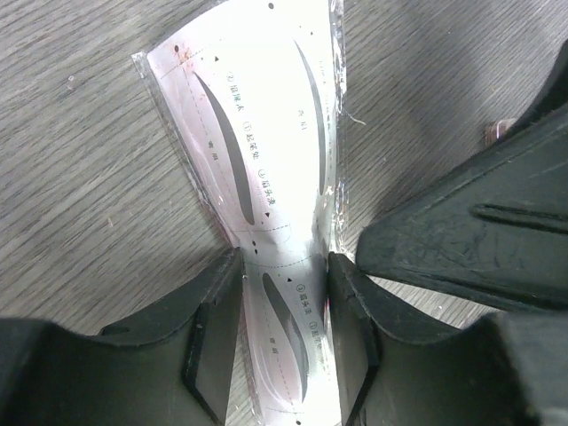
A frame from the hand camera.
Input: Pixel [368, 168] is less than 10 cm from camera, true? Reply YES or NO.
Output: NO.
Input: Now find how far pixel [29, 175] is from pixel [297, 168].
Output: Approx. 86 mm.
